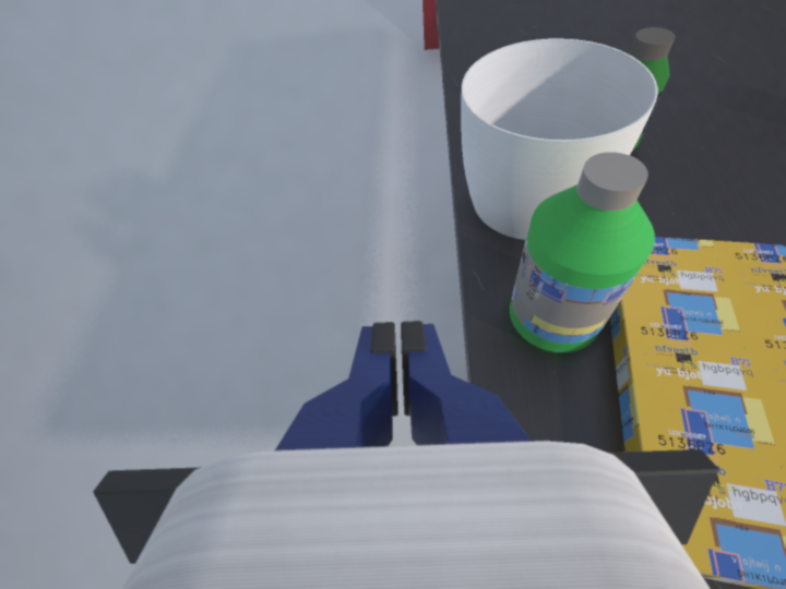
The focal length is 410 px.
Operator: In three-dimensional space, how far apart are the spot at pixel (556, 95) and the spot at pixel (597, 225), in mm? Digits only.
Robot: 215
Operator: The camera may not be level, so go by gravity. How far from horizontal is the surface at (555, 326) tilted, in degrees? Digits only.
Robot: 90
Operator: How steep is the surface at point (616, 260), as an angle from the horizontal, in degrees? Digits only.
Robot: 52
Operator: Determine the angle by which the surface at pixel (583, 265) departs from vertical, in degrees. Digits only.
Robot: 37
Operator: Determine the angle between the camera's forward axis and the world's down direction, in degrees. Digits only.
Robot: 35
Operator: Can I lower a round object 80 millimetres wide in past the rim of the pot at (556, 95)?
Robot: yes
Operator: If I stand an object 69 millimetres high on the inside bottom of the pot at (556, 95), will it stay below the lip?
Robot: yes
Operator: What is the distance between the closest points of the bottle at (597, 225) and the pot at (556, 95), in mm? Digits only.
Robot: 27
